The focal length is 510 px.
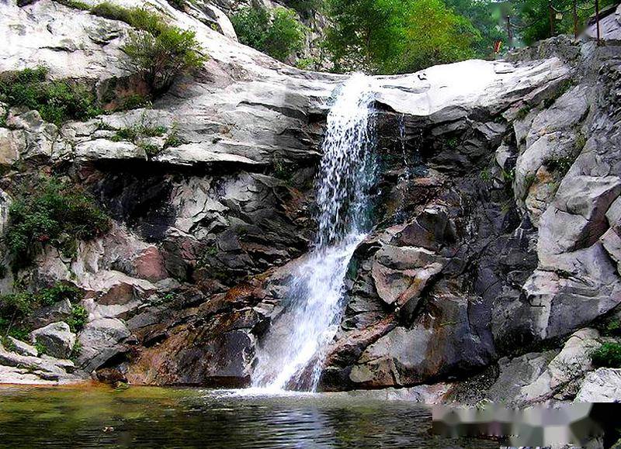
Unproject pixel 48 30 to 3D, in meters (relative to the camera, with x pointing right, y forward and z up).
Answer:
(-11.38, 22.33, 8.43)

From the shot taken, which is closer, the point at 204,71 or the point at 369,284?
the point at 369,284

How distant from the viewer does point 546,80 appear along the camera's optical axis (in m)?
18.5

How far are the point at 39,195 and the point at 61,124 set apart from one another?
11.0ft

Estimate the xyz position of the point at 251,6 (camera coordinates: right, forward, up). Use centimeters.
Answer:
(-434, 3803, 1614)

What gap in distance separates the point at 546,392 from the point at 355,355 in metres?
5.07

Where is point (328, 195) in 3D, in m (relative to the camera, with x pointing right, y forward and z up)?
(0.74, 20.83, 1.16)

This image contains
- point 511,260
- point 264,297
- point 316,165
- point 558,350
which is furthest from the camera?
point 316,165

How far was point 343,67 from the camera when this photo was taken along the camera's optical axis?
122 feet

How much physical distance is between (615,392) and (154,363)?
475 inches

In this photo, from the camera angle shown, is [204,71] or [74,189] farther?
[204,71]

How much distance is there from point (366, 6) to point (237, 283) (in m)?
23.6

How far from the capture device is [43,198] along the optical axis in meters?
18.1

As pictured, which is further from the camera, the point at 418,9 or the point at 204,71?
the point at 418,9

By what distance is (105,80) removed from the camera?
21594mm

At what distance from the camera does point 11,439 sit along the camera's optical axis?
6824 mm

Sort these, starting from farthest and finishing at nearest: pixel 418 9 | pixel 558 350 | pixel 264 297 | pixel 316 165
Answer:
pixel 418 9 → pixel 316 165 → pixel 264 297 → pixel 558 350

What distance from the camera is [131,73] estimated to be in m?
22.1

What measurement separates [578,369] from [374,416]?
400cm

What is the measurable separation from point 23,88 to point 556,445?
2147 cm

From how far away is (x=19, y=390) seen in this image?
12.3m

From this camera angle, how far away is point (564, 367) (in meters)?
9.91

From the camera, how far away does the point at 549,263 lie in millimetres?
12273
